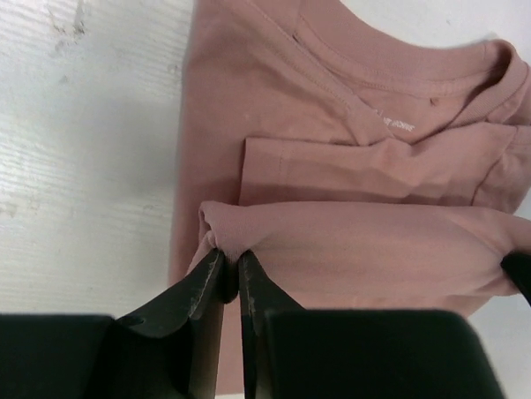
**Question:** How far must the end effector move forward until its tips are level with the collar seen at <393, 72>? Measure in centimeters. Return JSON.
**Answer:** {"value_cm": 11}

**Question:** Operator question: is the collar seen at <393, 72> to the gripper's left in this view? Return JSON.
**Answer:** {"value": false}

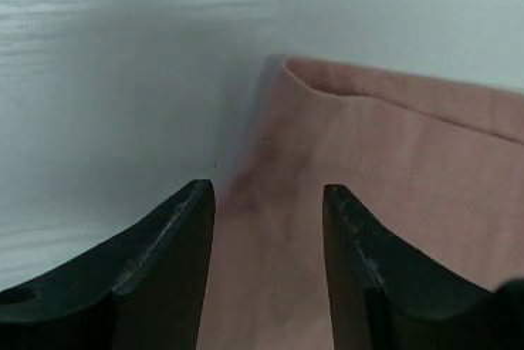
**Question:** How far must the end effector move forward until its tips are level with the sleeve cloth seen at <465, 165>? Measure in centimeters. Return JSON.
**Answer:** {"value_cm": 2}

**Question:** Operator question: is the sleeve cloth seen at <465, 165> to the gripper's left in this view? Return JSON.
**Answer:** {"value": false}

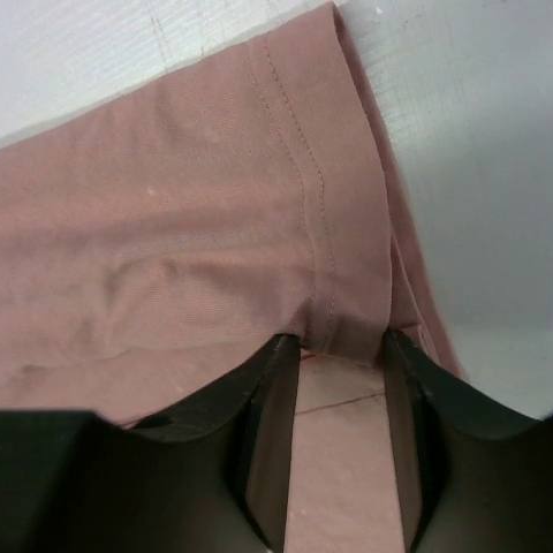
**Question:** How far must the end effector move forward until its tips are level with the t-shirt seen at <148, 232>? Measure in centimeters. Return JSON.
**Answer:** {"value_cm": 3}

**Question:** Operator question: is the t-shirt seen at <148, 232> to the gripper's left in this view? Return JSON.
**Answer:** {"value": true}

